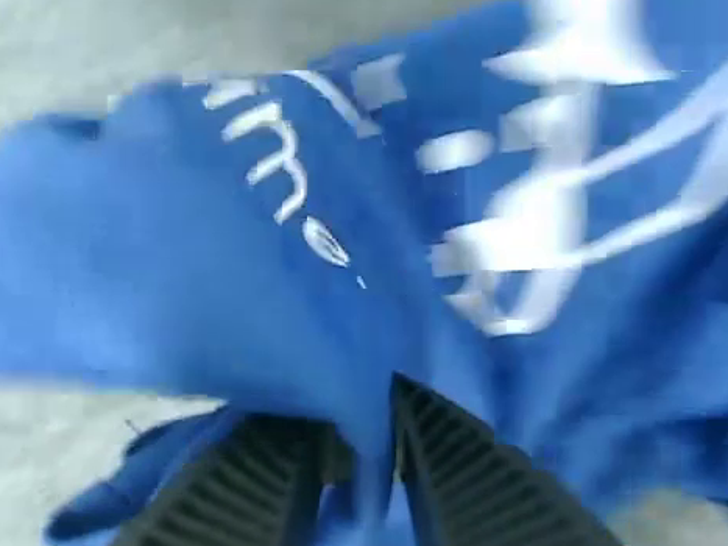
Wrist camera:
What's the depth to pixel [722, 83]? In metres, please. 0.166 metres.
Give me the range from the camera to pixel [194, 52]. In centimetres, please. 18.6 centimetres.
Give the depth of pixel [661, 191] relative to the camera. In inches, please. 6.8 inches.
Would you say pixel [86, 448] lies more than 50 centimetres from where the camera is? No.
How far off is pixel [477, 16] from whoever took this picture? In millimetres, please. 175 millimetres.
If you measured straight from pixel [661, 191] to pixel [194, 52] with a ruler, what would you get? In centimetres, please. 12.5 centimetres.
